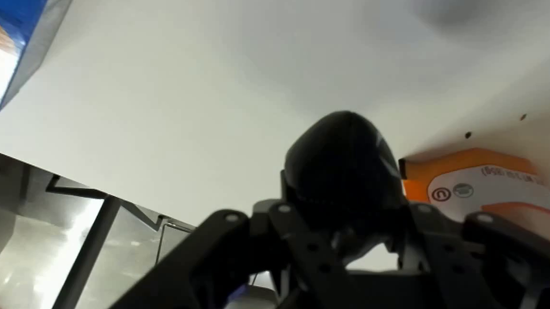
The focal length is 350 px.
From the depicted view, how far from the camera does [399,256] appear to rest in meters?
0.138

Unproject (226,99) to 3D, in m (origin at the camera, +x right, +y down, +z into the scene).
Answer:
(-0.032, -0.036, 0.228)

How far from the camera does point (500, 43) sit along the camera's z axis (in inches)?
7.44

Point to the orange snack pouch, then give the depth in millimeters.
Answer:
[490,190], 222 millimeters

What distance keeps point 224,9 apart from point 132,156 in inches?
5.83

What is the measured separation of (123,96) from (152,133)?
35mm

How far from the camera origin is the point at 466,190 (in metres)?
0.227

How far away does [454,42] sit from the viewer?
19.0 cm

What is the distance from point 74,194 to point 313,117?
167.7 cm

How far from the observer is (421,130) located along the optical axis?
237 mm

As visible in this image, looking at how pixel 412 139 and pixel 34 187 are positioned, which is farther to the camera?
pixel 34 187

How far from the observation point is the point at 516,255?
0.106m

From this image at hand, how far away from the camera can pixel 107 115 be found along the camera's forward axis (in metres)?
0.246

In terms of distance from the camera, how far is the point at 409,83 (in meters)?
0.211

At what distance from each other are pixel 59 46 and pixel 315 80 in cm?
15.5

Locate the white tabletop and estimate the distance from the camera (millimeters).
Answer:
(173, 106), 236 millimeters

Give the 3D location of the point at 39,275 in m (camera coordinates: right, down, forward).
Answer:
(-1.565, 0.805, 2.297)

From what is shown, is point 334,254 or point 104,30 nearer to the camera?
point 334,254

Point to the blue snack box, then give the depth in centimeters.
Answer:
(7, 31), 15.1 centimeters

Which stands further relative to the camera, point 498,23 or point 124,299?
point 498,23
